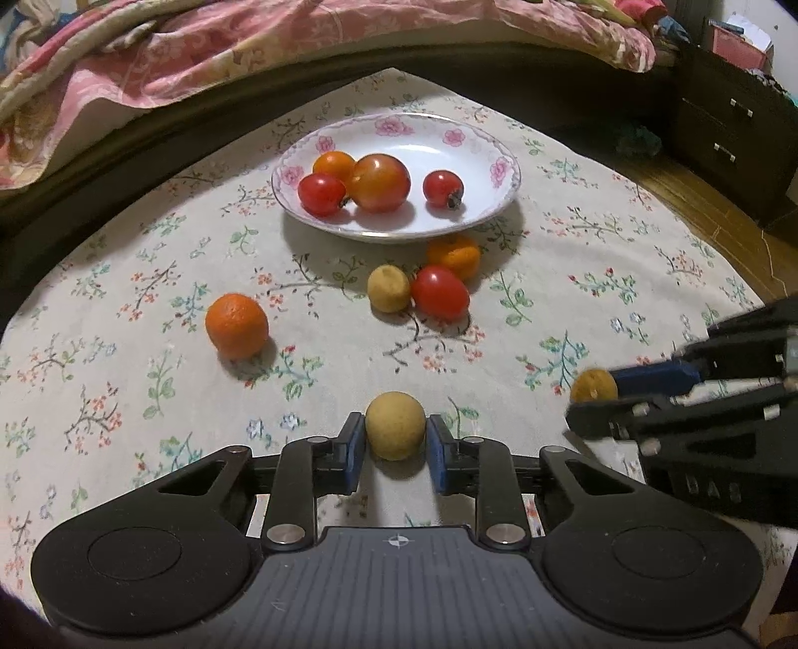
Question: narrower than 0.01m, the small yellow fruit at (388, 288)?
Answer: No.

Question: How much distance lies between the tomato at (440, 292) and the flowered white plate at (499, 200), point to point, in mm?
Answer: Approx. 90mm.

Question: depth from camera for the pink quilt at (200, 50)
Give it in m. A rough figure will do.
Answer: Approx. 0.24m.

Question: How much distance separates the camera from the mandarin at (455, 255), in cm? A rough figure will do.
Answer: Approx. 21cm.

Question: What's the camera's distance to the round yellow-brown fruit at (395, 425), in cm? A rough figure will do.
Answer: Approx. 14cm.

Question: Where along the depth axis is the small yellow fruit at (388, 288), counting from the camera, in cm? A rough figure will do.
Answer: Approx. 20cm.

